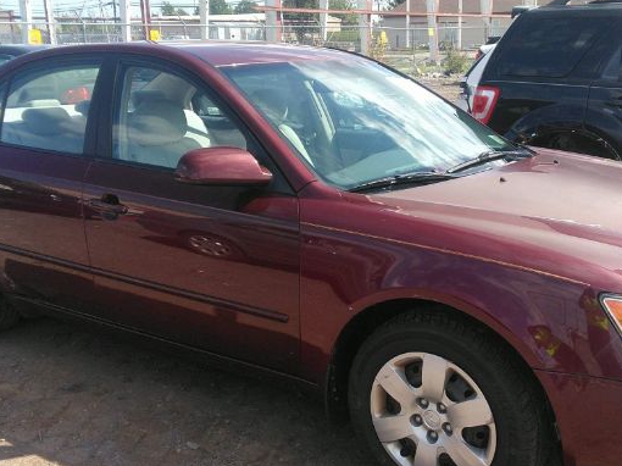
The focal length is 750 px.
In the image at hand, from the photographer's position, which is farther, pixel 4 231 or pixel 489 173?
pixel 4 231

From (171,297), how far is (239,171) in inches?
29.7

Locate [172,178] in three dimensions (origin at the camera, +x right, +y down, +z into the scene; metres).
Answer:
(-0.59, -0.23, 3.29)

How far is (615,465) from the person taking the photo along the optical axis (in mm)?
2348

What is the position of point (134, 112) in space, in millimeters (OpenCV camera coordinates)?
(-811, -552, 3561)

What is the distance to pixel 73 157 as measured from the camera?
12.1ft

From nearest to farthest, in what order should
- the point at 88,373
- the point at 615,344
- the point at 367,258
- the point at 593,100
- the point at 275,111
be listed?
the point at 615,344
the point at 367,258
the point at 275,111
the point at 88,373
the point at 593,100

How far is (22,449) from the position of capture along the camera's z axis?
326cm

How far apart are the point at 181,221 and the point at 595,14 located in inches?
171

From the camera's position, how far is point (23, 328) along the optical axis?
15.2 feet

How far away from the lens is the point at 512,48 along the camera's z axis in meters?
6.32

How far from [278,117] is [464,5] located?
6836 cm

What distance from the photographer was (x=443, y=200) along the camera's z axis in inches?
111

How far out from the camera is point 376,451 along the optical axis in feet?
9.26

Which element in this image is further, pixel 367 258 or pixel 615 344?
pixel 367 258

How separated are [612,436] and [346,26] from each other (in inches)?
989

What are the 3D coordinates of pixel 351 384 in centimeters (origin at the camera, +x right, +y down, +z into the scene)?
(16, 58, 284)

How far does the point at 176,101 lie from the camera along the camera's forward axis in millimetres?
3433

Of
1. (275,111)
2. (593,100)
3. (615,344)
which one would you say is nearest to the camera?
(615,344)

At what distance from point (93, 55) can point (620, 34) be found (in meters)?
4.11

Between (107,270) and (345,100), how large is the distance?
53.6 inches

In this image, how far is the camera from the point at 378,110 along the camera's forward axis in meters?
3.54

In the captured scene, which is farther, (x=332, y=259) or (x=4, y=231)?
(x=4, y=231)
